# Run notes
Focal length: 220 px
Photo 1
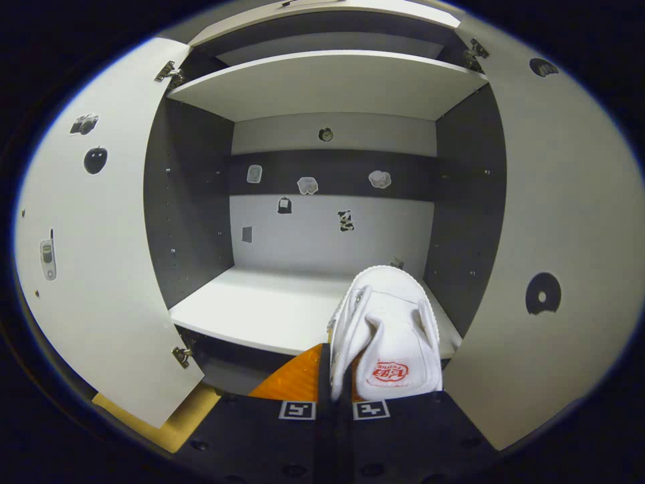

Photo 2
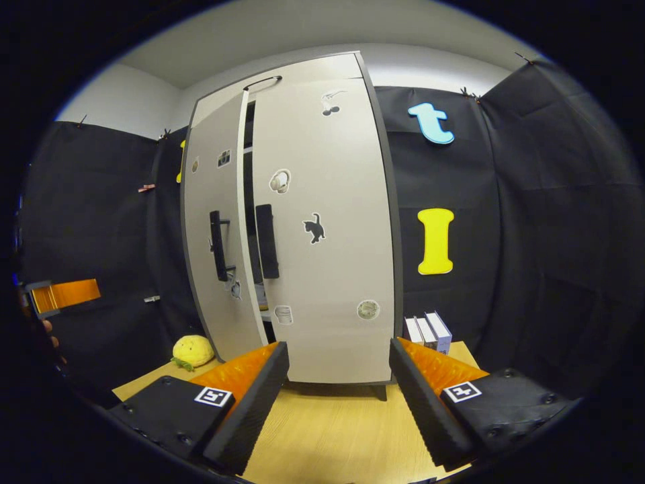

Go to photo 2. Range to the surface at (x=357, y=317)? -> Approx. 36.8 cm
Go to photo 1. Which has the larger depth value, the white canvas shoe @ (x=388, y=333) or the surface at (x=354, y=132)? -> The surface at (x=354, y=132)
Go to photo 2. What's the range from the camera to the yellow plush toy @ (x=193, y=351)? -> Approx. 59.1 cm
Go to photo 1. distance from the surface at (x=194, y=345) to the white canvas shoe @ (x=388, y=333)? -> Approx. 41.1 cm
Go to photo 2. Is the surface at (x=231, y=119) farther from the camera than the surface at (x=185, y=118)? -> Nope
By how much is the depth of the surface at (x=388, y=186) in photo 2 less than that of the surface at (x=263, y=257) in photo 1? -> 18.9 cm
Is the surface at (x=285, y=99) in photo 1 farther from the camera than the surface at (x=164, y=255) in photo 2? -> Nope
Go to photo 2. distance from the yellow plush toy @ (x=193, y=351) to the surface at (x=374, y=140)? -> Approx. 91.6 cm
